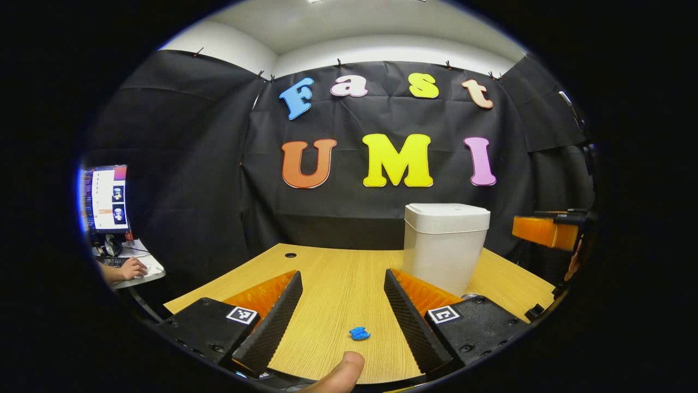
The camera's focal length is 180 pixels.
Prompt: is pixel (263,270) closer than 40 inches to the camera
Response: Yes.

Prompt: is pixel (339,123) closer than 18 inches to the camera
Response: No.

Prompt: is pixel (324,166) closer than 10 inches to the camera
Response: No.

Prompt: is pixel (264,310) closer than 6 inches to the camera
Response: Yes.

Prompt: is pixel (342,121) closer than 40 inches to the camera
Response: Yes.

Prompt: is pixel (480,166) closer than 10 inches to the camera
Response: No.

